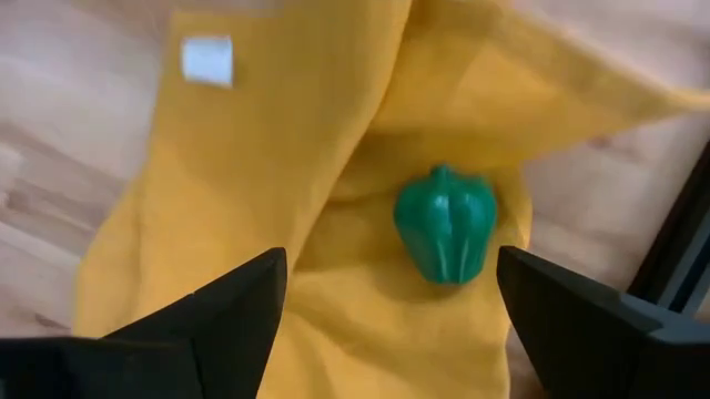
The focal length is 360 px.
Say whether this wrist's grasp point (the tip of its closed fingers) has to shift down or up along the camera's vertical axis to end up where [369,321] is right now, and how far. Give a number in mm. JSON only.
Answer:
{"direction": "down", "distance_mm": 45}

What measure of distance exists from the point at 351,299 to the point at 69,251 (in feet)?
0.563

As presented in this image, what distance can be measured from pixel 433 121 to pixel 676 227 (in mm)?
149

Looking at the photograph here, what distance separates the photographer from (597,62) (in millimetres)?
136

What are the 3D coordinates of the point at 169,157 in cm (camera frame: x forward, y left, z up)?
(18.7, 10.1, 2.2)

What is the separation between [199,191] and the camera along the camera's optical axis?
189 mm

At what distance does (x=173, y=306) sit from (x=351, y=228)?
0.443 ft

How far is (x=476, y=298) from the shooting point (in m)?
0.181

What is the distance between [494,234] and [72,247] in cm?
24.4

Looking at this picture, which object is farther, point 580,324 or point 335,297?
point 335,297

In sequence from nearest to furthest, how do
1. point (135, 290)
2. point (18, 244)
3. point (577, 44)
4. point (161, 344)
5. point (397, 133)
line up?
1. point (161, 344)
2. point (577, 44)
3. point (397, 133)
4. point (135, 290)
5. point (18, 244)

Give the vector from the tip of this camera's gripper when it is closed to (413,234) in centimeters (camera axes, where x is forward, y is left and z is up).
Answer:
(6.1, -1.3, 0.2)

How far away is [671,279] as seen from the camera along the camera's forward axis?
7.23 inches

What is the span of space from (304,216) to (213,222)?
5.2 cm

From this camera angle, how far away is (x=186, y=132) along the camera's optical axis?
186 mm

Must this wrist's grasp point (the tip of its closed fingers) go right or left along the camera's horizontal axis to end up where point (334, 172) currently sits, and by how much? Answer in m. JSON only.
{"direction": "left", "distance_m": 0.024}

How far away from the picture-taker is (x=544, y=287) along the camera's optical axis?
8.2 centimetres

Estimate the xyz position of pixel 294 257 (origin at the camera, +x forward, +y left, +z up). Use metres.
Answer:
(0.183, 0.035, -0.029)

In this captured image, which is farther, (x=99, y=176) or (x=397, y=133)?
(x=99, y=176)

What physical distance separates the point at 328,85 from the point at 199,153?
8.0 centimetres

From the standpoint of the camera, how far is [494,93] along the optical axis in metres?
0.147

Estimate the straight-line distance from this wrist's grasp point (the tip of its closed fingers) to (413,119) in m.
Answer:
0.077

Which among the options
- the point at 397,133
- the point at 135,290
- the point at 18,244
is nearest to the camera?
the point at 397,133

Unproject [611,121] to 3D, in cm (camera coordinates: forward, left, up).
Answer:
(14.4, -10.1, 3.2)

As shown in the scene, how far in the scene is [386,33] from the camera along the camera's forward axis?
15.2 centimetres

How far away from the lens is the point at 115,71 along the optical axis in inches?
7.91
